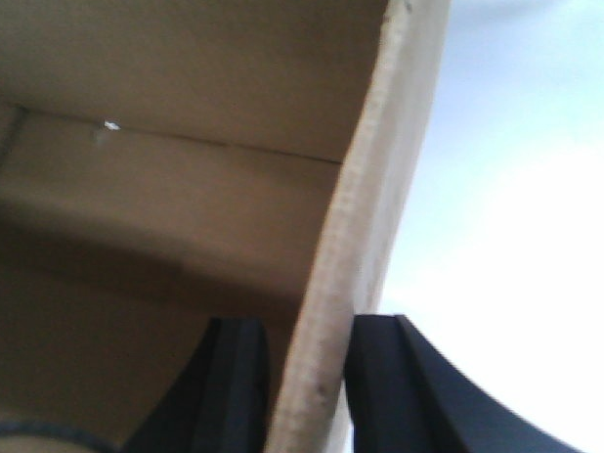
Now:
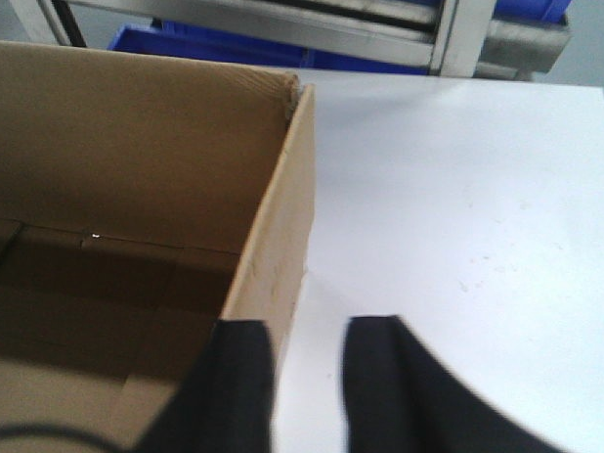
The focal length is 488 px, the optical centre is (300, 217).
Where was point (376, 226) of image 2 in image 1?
[460, 164]
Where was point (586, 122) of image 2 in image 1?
out of view
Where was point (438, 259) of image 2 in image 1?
[529, 207]
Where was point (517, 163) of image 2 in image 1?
out of view
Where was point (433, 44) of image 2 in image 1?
out of view
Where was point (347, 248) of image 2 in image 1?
[425, 186]
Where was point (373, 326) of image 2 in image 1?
on the gripper
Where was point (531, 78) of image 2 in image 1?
out of view
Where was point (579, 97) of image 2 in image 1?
out of view
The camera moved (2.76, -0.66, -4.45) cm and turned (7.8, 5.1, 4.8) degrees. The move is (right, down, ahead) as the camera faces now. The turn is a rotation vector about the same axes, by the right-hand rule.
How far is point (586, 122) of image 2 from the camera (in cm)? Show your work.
Same point in image 1: out of view, so can't triangulate
Depth ≈ 64.1 cm
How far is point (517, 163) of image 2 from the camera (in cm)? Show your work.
Same point in image 1: out of view, so can't triangulate
Depth ≈ 60.4 cm
